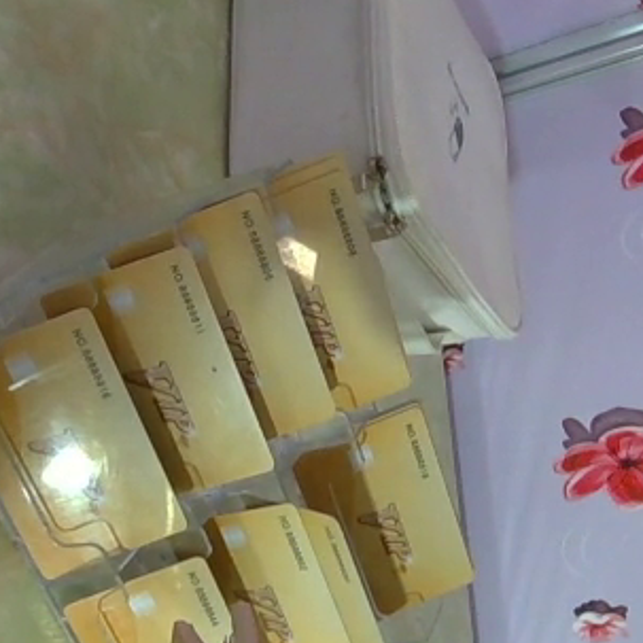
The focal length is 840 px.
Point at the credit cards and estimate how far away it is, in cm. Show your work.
Position in the image: (183, 368)
Edge pixels: (134, 262), (226, 483)
Size in the image = sqrt((226 - 134)**2 + (483 - 262)**2) = 239 px
Actual size ~ 8.5 cm
Depth = focal length * actual size / size in the image = 840 * 8.5 / 239 = 29.9 cm
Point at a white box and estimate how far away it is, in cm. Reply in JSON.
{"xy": [363, 77], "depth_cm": 41.3}
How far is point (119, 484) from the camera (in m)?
0.283
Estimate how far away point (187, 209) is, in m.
0.278
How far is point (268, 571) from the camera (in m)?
0.318
